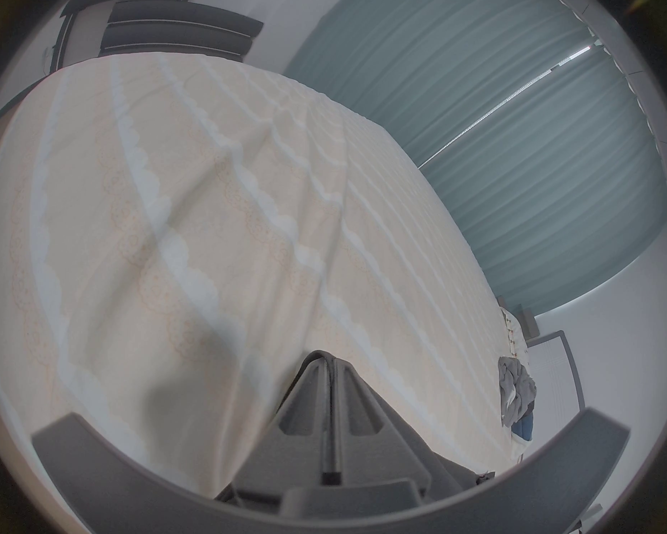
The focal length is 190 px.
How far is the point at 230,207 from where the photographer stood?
11.1 centimetres

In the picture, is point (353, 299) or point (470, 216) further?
point (470, 216)

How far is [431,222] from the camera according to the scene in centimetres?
46.7

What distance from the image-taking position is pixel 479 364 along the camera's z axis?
31.4 centimetres

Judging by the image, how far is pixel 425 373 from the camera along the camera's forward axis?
0.18 metres

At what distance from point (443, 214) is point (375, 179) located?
593 mm

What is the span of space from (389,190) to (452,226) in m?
0.62

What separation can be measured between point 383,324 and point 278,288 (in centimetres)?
10.4

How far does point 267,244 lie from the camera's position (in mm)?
120

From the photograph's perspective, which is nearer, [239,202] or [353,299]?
[239,202]

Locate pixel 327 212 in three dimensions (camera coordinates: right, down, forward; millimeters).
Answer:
(-6, -52, 174)

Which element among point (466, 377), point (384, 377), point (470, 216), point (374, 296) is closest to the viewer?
point (384, 377)

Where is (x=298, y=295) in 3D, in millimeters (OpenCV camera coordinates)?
(-23, 18, 118)

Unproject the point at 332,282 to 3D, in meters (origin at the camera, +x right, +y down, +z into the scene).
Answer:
(-0.001, 0.012, 0.145)

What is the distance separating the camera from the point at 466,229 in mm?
1263

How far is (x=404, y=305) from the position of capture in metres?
0.20

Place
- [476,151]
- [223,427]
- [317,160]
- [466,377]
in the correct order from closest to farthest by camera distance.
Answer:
[223,427] < [317,160] < [466,377] < [476,151]

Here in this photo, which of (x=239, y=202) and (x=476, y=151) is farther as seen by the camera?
(x=476, y=151)

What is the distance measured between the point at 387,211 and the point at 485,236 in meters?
1.44

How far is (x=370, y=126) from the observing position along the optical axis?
70.0 cm

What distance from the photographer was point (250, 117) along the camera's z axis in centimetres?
16.9

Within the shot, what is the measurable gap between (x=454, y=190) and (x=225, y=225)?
1.54 m

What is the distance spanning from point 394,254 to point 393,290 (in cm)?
5.6
